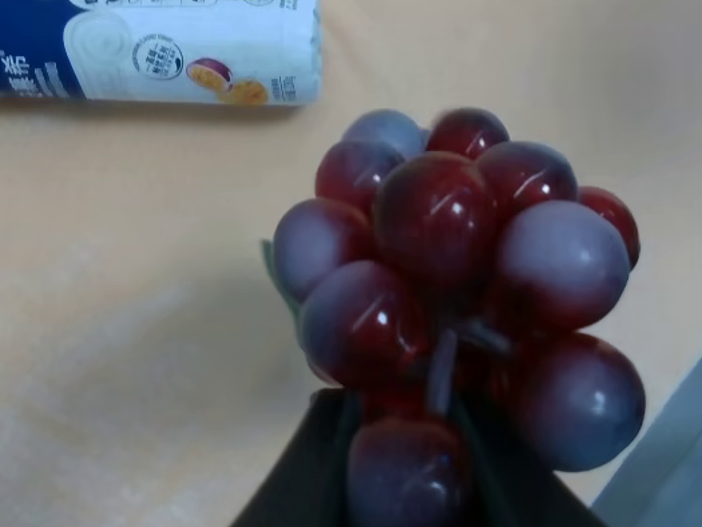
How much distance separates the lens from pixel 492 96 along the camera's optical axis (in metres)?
0.389

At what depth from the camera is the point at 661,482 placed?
551 millimetres

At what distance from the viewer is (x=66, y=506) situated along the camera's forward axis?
393mm

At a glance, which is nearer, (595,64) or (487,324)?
(487,324)

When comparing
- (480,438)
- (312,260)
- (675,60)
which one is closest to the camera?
(480,438)

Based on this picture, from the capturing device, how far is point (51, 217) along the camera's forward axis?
0.392 m

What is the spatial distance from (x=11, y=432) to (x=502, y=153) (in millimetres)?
341

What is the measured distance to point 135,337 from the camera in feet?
1.287

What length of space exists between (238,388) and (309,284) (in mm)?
280

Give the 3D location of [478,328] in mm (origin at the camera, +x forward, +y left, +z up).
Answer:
(116, -18, -9)

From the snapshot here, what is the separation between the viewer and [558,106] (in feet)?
1.276

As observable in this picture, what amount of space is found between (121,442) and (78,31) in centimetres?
18.7

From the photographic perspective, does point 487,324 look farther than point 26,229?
No

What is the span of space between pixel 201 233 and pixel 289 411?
9.5 centimetres

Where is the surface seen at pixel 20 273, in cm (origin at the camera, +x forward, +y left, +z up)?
(39.2, 15.5, -0.5)

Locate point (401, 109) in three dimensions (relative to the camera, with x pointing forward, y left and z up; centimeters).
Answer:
(39.0, -2.4, 7.4)

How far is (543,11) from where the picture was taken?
389 millimetres

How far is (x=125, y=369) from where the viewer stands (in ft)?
1.287

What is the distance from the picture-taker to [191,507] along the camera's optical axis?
0.393 metres

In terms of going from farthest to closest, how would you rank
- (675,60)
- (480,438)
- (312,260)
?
(675,60), (312,260), (480,438)

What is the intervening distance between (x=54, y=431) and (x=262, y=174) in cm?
15.6

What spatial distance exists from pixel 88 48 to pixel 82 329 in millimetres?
131
